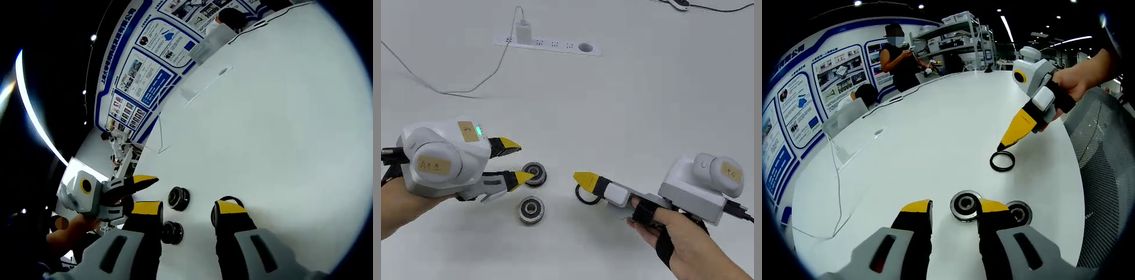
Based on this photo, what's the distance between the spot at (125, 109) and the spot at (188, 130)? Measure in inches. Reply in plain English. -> The distance from the spot at (125, 109) to the spot at (188, 130) is 125 inches.
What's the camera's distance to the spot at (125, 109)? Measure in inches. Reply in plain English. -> The spot at (125, 109) has a depth from the camera of 113 inches.
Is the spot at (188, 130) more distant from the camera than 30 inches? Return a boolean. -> false
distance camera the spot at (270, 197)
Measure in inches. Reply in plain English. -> Along the camera's viewing axis, the spot at (270, 197) is 4 inches out.
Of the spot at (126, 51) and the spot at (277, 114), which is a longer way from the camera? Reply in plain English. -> Comparing the spot at (126, 51) with the spot at (277, 114), the object at greater depth is the spot at (126, 51).
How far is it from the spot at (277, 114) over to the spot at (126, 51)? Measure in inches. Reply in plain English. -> As the crow flies, the spot at (277, 114) to the spot at (126, 51) is 104 inches.
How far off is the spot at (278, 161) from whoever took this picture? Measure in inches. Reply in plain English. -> The depth of the spot at (278, 161) is 4 inches.
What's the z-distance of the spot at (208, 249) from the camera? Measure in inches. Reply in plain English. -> The range from the camera to the spot at (208, 249) is 4 inches.
